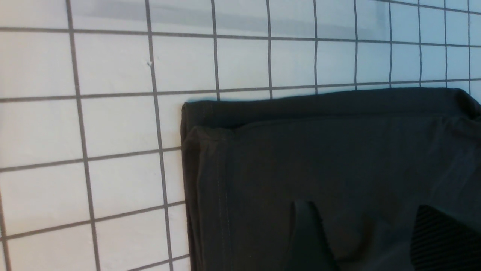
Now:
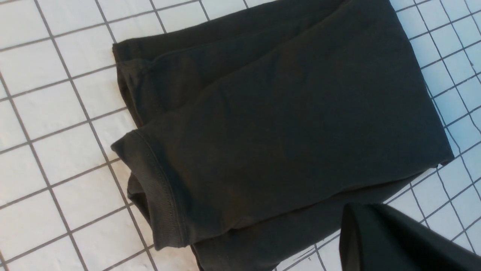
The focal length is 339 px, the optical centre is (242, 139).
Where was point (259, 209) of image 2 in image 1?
out of view
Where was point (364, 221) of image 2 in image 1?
on the gripper
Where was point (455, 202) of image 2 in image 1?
out of view
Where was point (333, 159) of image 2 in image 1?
out of view
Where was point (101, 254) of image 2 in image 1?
out of view
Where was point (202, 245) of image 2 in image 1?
out of view
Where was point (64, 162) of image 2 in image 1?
out of view
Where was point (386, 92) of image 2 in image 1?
out of view
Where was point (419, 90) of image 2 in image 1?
out of view
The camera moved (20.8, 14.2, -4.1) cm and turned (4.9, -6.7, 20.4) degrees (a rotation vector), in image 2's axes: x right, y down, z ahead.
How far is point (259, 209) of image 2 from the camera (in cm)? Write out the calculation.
Match in image 1: out of view, so can't triangulate
Depth by eye ≈ 27.9 cm
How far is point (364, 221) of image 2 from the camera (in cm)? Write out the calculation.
Match in image 1: it moves with the camera, so can't triangulate
Depth by eye ≈ 10.2 cm
